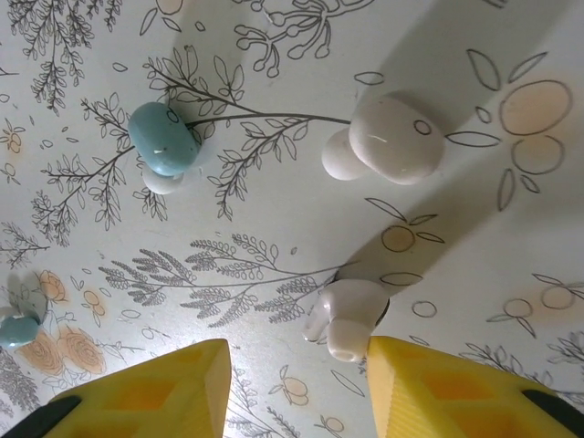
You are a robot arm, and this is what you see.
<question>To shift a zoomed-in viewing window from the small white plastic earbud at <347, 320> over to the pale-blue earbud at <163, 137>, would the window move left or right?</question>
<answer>Left</answer>
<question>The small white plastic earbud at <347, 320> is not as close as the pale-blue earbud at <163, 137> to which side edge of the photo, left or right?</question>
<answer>Left</answer>
